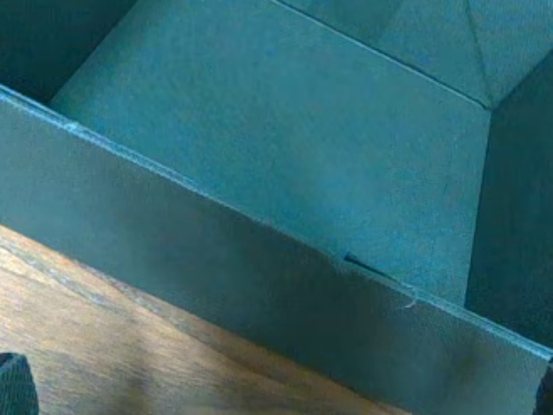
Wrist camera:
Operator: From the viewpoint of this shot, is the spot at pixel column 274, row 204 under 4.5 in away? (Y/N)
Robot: N.
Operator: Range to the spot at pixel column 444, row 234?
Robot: 9.7 in.
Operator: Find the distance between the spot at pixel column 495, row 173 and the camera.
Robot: 10.1 in.
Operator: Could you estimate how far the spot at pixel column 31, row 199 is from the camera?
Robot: 6.4 in.
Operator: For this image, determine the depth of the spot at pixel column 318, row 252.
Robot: 5.1 in.
